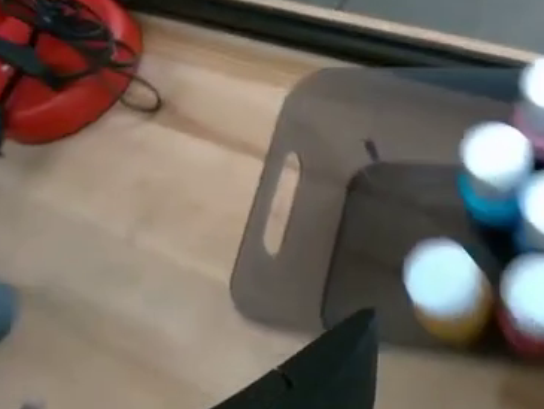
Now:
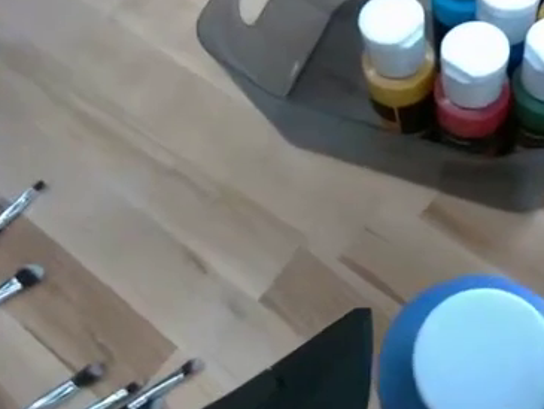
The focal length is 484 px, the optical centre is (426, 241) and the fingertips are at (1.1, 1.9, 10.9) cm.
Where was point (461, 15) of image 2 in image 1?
[505, 218]
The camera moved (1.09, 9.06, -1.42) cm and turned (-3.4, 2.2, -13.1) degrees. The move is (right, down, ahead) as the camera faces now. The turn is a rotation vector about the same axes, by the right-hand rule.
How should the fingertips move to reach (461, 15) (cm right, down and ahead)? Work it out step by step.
In image 1: (505, 218)
Lens distortion: small
Corrected for the turn = (505, 218) rotated by (3.4, -2.2, 13.1) degrees = (493, 206)
Parallax in y = 206 - 15 = 191 px
Pixels from centre = 206 - 241 = -35 px
Depth = (focal length * move down - pixels from centre * move ahead) / parallax = (484 * 9.06 - (-35) * (-1.42)) / 191 = (4385.04 - 49.7) / 191 = 4335.34 / 191 = 22.7 cm
Right of the camera = (x - centre x) * depth / focal length = (461 - 426) * 22.7 / 484 = 1.6 cm
Down from the camera = (y - centre y) * depth / focal length = (15 - 241) * 22.7 / 484 = -10.6 cm
From the fingertips = (right, down, depth) - fingertips = (1.6, -10.6, 22.7) - (1.1, 1.9, 10.9) = (0.5, -12.5, 11.8) cm
If I closed now, would that point be between the fingertips? no
